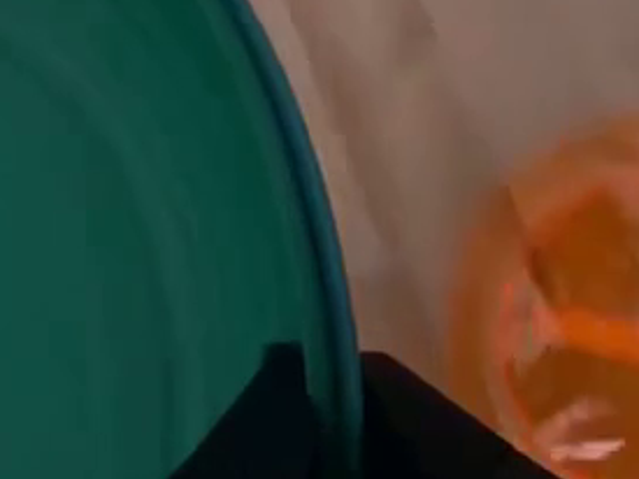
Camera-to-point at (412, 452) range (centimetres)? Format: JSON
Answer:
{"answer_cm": 7.6}
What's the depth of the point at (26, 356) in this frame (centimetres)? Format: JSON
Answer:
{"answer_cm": 12.5}
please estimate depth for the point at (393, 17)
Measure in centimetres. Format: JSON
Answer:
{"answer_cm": 31.4}
